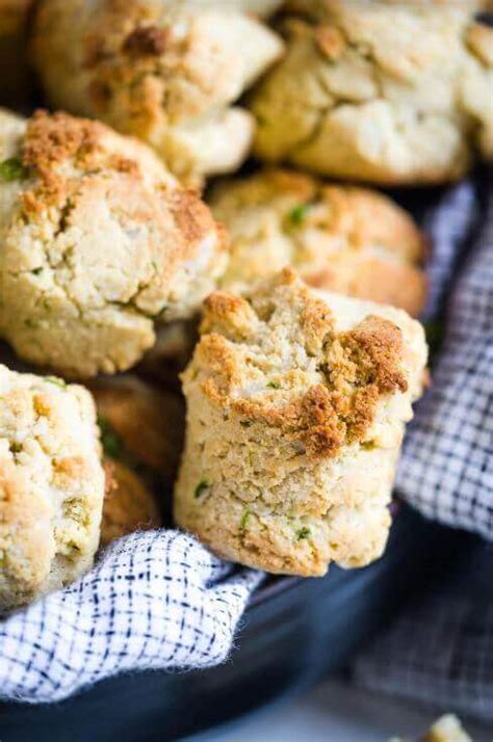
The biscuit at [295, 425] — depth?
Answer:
Approx. 0.308 m.
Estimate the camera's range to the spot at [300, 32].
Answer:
Approx. 0.394 m.
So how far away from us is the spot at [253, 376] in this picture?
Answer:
Approx. 0.318 m.
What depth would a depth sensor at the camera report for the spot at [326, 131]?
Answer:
Approx. 0.385 m.
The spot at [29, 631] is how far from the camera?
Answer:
Approx. 0.292 m.
